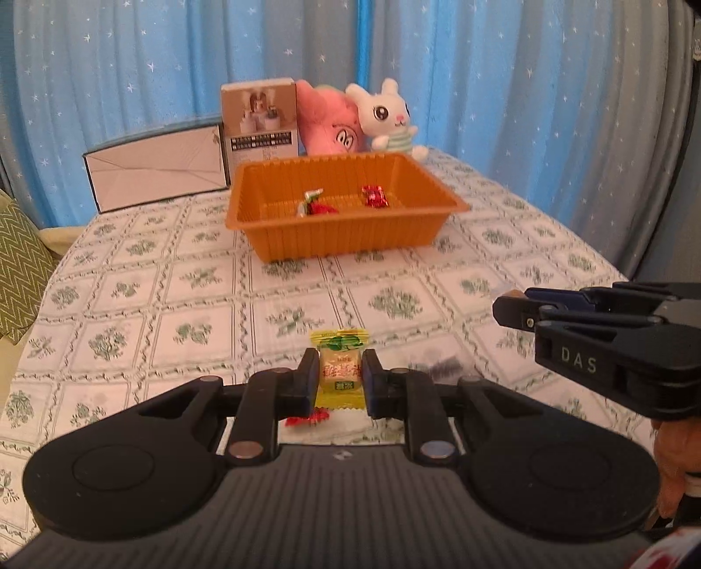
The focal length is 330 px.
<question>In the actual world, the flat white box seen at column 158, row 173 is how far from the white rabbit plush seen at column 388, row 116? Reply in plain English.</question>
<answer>The estimated distance from the white rabbit plush seen at column 388, row 116 to the flat white box seen at column 158, row 173 is 44 centimetres.</answer>
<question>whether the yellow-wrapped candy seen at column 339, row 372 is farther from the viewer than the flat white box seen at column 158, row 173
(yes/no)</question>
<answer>no</answer>
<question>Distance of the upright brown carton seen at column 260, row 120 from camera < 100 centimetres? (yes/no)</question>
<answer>yes</answer>
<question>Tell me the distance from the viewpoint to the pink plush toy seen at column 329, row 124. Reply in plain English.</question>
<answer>Measured from the camera, the pink plush toy seen at column 329, row 124 is 57 centimetres away.</answer>
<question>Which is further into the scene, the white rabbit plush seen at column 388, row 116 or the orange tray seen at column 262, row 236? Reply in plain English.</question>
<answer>In terms of distance to the camera, between the white rabbit plush seen at column 388, row 116 and the orange tray seen at column 262, row 236 the larger belongs to the white rabbit plush.</answer>
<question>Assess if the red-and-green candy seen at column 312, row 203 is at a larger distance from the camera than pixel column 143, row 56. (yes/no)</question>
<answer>no</answer>
